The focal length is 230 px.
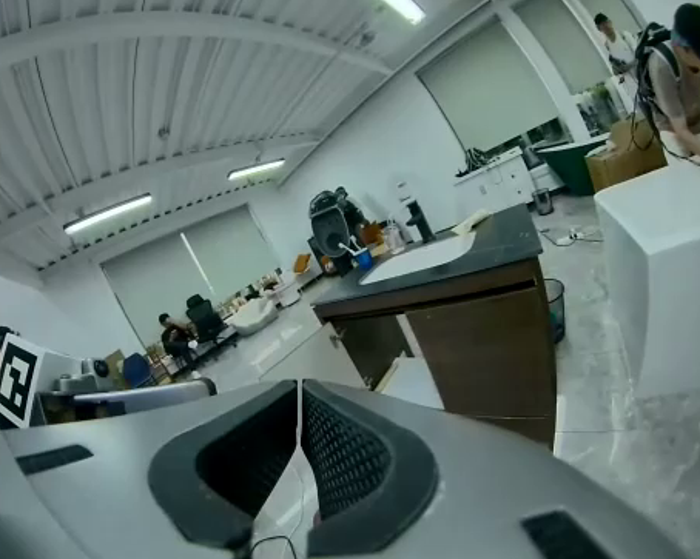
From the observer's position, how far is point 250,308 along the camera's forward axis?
172.74 inches

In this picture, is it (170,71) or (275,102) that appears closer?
(170,71)

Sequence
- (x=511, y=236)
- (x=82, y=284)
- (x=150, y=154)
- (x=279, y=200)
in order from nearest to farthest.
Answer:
(x=511, y=236), (x=150, y=154), (x=82, y=284), (x=279, y=200)

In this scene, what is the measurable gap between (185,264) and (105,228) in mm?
1702

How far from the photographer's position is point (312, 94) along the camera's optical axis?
9.309ft

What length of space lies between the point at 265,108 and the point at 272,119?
0.35 metres

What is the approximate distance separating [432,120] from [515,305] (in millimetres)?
3891

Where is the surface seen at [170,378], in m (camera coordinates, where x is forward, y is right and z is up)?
(3.108, -2.996, -1.778)

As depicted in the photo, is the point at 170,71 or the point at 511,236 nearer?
the point at 511,236

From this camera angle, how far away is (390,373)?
3.800ft

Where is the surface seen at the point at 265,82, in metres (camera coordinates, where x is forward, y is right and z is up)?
(2.064, -0.870, 2.302)

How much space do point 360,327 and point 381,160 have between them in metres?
3.77

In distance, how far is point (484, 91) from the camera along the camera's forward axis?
271.6 cm

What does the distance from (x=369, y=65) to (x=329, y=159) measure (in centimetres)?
216.2

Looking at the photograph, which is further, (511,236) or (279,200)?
(279,200)

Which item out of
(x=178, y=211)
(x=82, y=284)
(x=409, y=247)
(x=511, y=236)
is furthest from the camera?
(x=178, y=211)

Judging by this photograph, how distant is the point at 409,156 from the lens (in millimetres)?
3737

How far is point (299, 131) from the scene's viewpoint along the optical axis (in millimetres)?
3773

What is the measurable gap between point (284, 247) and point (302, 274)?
0.84 m

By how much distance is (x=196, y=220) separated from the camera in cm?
412.1

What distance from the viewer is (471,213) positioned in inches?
127.36

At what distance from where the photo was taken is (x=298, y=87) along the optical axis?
2.48 meters

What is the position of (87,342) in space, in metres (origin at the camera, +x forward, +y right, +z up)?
(2.373, -4.366, -1.190)
